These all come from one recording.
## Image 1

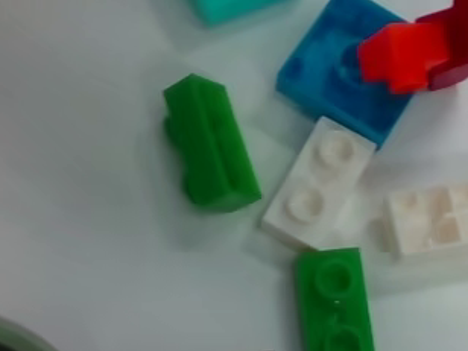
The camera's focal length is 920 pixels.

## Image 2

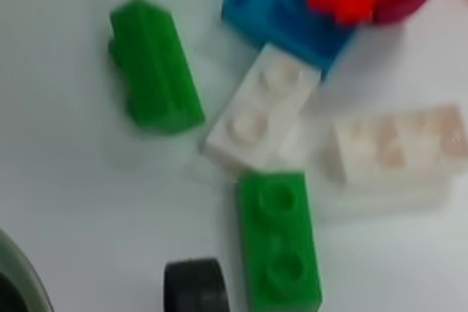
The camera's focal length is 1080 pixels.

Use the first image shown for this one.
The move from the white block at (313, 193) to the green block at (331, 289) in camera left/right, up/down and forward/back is 4 millimetres to the right, 22 millimetres down and 8 millimetres back.
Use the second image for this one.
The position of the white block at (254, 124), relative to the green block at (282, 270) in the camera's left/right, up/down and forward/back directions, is 5 millimetres to the left, 31 millimetres up and 14 millimetres forward.
